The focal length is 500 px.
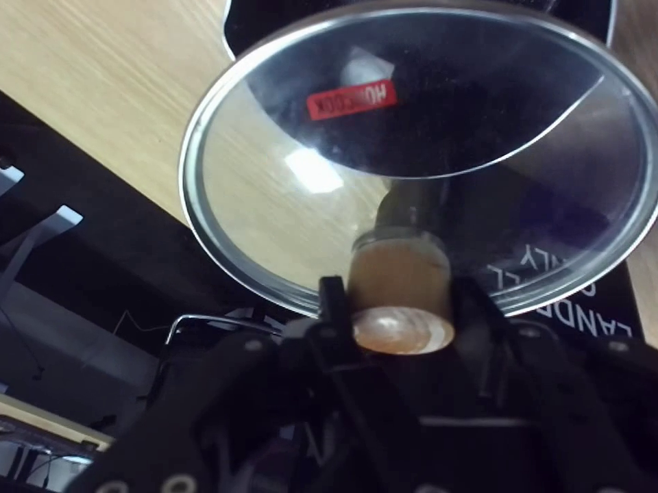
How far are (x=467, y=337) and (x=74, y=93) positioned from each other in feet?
1.24

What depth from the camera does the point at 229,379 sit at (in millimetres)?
104

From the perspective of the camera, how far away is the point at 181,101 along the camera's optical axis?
0.38 metres

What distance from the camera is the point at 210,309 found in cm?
244.8

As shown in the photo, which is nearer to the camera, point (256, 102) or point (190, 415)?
point (190, 415)

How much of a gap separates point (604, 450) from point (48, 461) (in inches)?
105.34

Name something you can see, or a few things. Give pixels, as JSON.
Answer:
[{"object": "glass lid", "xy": [476, 102]}]

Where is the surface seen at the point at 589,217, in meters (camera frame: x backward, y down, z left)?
(-0.182, -0.010, -0.092)

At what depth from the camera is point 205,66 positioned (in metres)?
0.35

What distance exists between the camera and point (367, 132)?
158 mm

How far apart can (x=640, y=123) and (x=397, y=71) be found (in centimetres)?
7.1

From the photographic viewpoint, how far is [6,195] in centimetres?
195.9

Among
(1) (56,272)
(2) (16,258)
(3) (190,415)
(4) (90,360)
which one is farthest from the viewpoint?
(4) (90,360)

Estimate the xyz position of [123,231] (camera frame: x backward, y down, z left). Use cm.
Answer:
(-203.2, -6.0, 84.1)

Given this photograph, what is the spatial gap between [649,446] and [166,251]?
6.964ft

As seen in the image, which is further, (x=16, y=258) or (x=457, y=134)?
(x=16, y=258)

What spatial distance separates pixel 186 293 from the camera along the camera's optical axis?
2.36 metres

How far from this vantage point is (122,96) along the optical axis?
390 millimetres
